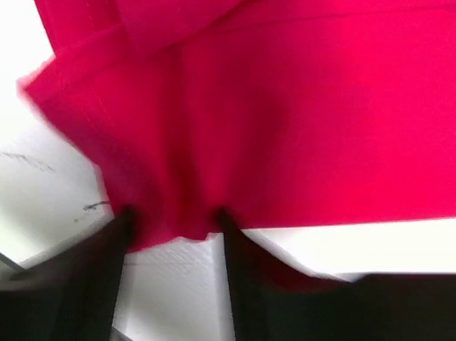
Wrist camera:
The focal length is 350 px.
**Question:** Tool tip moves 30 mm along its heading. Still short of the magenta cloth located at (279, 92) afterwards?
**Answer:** No

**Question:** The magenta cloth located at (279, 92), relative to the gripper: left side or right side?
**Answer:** Right

